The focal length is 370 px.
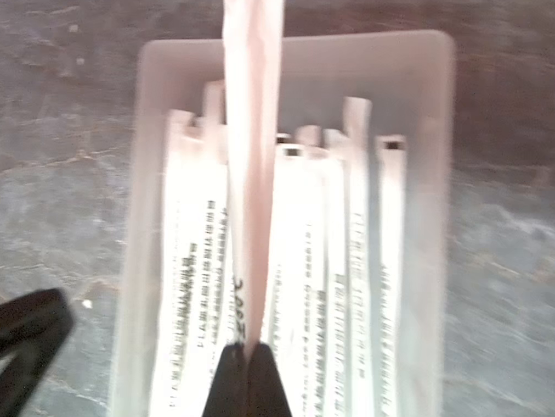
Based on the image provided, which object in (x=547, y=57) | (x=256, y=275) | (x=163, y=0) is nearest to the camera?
(x=256, y=275)

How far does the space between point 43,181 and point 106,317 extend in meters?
0.120

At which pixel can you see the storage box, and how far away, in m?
[439, 206], 0.237 m

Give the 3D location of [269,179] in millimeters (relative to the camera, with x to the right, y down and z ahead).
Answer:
(-2, -7, 89)

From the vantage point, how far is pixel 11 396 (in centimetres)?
9.6

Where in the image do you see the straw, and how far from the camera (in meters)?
[252,154], 0.085 meters

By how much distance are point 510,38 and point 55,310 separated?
26.9 centimetres

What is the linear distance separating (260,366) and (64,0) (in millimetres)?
342

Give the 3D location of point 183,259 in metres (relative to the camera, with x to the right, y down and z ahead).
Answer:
(-0.066, 0.031, 0.255)

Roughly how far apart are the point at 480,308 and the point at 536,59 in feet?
0.464

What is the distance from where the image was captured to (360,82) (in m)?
0.242

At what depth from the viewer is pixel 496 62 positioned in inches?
9.04

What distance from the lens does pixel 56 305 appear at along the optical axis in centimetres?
10.3

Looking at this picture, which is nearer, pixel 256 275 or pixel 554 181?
pixel 256 275

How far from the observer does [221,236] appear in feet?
0.841

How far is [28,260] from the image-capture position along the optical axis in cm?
30.0

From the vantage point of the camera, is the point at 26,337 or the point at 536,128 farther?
the point at 536,128

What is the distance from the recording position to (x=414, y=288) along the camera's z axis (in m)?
0.239

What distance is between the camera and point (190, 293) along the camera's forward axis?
256 mm
